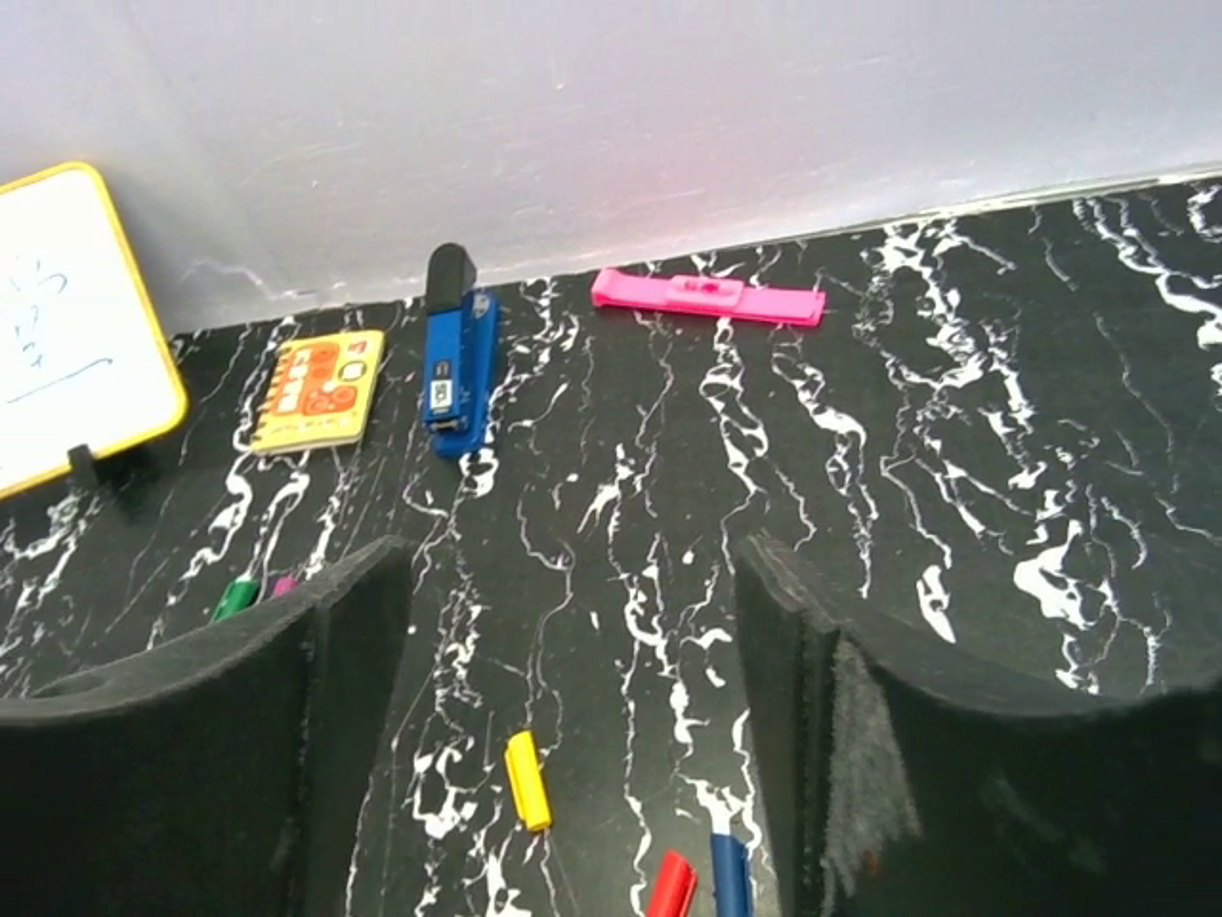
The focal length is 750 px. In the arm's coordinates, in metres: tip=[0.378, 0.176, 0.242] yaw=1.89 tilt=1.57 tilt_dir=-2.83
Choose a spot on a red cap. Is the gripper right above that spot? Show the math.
Red cap: at (676, 879)
Where the gripper would land: (704, 833)
Error right in the picture: about -0.012 m
Error up in the picture: about -0.018 m
Picture right, in the arm's axes = (cos(yaw), sin(yaw)) = (cos(1.89), sin(1.89)) = (-0.314, 0.949)
Picture up, in the arm's axes = (-sin(yaw), cos(yaw)) = (-0.949, -0.314)
Move = error right * picture right + error up * picture up = -0.012 * (-0.314, 0.949) + (-0.018) * (-0.949, -0.314) = (0.021, -0.006) m
Target = tip + move = (0.378, 0.176) + (0.021, -0.006) = (0.399, 0.170) m
Length of the move = sqrt(0.021^2 + (-0.006)^2) = 0.022 m
Lined up (within 0.02 m)? 0.022 >= 0.02, so no
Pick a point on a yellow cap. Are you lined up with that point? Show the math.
Yellow cap: at (531, 807)
Where the gripper would land: (704, 833)
Error right in the picture: about -0.073 m
Error up in the picture: about 0.014 m
Picture right, in the arm's axes = (cos(yaw), sin(yaw)) = (cos(1.89), sin(1.89)) = (-0.314, 0.949)
Picture up, in the arm's axes = (-sin(yaw), cos(yaw)) = (-0.949, -0.314)
Move = error right * picture right + error up * picture up = -0.073 * (-0.314, 0.949) + 0.014 * (-0.949, -0.314) = (0.010, -0.074) m
Target = tip + move = (0.378, 0.176) + (0.010, -0.074) = (0.388, 0.102) m
Length of the move = sqrt(0.010^2 + (-0.074)^2) = 0.075 m
Lined up (within 0.02 m)? 0.075 >= 0.02, so no
